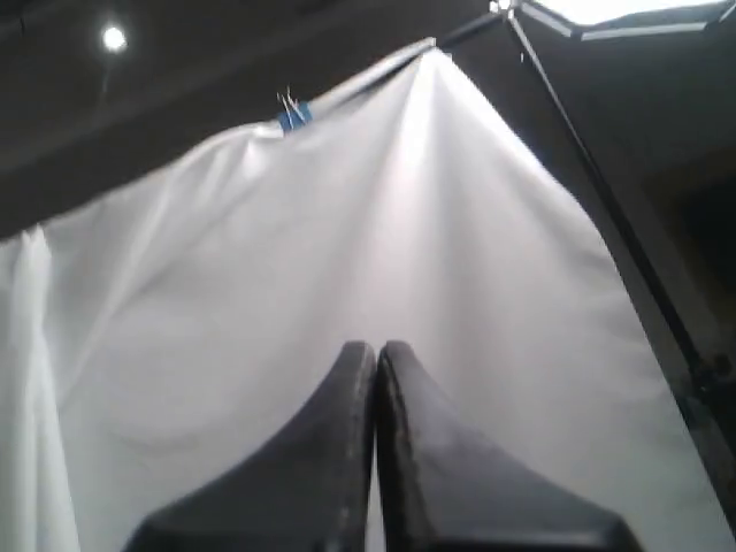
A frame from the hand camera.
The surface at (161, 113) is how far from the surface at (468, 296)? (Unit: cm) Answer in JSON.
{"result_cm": 181.7}
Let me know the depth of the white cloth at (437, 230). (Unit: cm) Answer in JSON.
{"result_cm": 83.1}
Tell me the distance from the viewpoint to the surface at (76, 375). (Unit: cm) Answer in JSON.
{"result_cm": 90.6}
